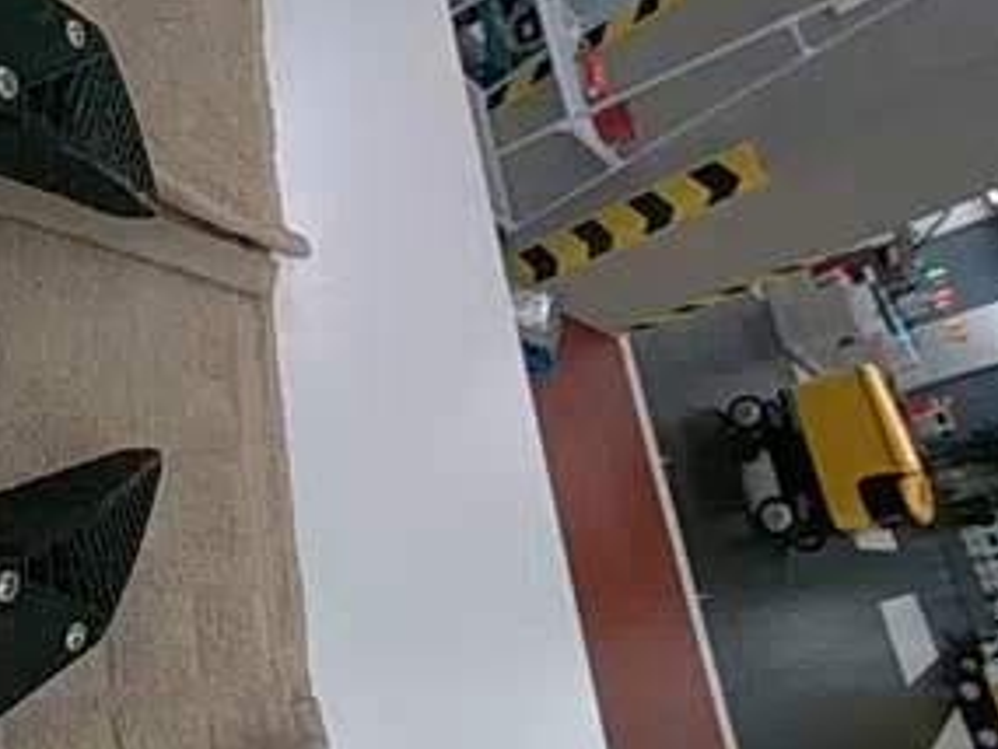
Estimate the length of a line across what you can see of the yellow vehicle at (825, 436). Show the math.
Actual size ≈ 71.0 cm
Edges: (811, 383), (850, 531)
Size in the image = √((850 - 811)² + (531 - 383)²) = 153 px
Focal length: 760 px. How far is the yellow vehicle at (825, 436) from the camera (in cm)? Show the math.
Distance from the camera = focal length · actual size / size in the image = 760 · 71.0 / 153 = 352.7 cm
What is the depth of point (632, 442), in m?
2.88
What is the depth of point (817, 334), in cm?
628.3
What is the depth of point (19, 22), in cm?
15.7
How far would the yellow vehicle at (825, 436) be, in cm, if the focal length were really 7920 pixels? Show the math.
Distance from the camera = focal length · actual size / size in the image = 7920 · 71.0 / 153 = 3675.3 cm
